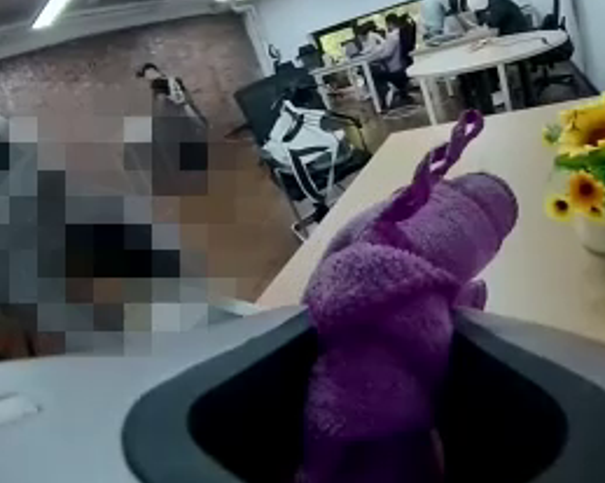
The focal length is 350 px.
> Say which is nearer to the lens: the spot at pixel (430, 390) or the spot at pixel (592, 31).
the spot at pixel (430, 390)
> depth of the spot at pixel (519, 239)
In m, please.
0.41 m
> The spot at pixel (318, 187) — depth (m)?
1.69 m
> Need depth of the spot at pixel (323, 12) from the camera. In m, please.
4.21 m
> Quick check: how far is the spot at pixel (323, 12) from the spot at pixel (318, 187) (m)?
3.82 m
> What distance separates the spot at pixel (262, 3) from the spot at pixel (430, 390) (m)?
5.66 m
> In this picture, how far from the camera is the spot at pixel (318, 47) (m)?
4.41 m
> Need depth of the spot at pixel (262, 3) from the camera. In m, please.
4.50 m
